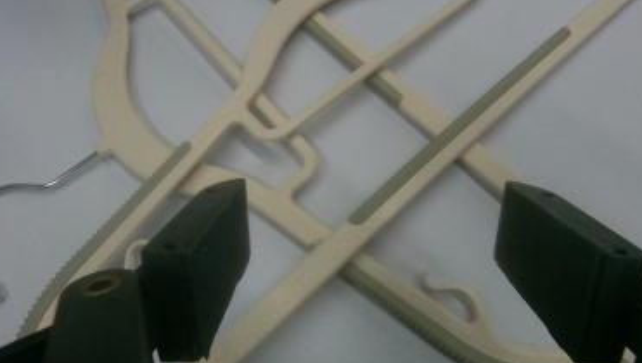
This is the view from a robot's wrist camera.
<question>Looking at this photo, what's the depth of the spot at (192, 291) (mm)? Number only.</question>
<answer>68</answer>
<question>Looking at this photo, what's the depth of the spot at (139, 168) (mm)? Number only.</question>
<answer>176</answer>
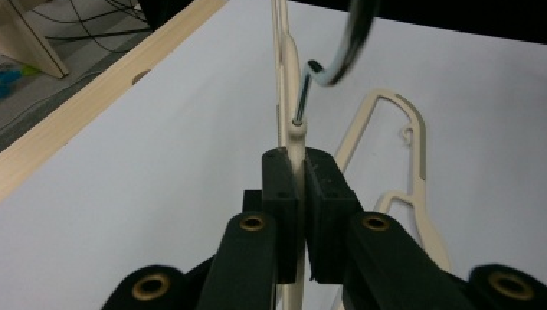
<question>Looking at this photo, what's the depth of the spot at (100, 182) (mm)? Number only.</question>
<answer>333</answer>
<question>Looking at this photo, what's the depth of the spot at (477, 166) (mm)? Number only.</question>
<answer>312</answer>
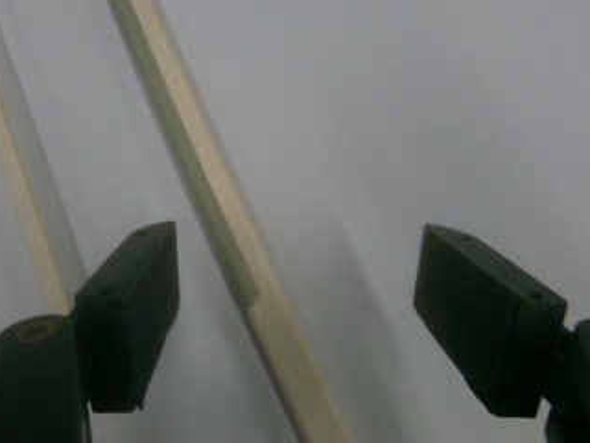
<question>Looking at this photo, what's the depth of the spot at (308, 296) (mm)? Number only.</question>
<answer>125</answer>
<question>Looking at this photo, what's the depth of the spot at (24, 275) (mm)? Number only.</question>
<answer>113</answer>
